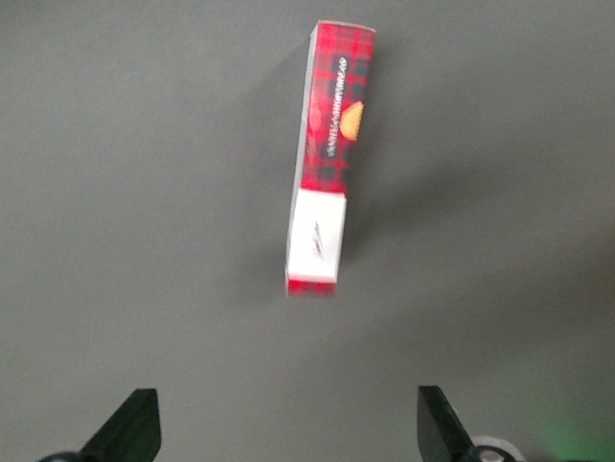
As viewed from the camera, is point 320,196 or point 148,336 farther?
point 148,336

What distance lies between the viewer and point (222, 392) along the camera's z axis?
0.521 meters

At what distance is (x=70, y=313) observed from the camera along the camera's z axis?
1.564 ft

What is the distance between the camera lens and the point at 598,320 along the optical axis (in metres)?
0.516

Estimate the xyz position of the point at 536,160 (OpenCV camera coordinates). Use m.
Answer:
(0.234, -0.072, 0.449)

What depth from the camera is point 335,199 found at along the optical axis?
347mm

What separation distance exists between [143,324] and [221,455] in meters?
0.207

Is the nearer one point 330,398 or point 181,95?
point 181,95

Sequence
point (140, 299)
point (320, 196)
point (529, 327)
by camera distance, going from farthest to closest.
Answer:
point (529, 327) → point (140, 299) → point (320, 196)

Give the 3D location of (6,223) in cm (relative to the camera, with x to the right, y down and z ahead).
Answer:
(-29.6, -0.7, 44.1)

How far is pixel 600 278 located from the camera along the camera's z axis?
497 mm

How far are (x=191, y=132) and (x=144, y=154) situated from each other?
50mm

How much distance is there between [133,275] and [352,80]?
301 mm

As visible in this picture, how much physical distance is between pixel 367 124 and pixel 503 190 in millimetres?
161

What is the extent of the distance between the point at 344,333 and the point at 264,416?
5.89 inches

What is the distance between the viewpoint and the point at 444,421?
0.117 m

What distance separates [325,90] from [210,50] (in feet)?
0.456

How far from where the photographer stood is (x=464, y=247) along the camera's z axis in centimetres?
47.6

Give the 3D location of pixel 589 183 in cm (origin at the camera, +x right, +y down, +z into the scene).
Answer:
(29.7, -5.0, 45.9)

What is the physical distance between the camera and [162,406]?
1.714 feet

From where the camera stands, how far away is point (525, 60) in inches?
16.38

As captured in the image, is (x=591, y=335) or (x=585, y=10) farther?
(x=591, y=335)

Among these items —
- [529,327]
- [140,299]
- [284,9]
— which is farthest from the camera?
[529,327]
